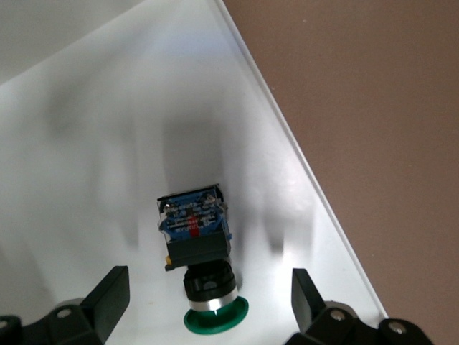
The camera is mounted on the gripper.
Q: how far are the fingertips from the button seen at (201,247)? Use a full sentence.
Right now, the button seen at (201,247) is 1.0 inches from the gripper tips.
